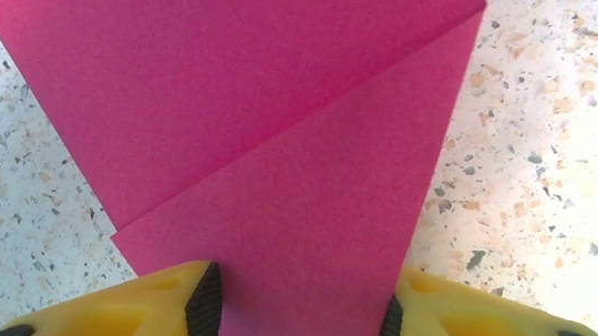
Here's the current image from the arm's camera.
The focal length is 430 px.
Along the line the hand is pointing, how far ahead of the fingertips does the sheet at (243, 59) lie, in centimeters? 1.6
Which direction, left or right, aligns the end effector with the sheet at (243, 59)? left
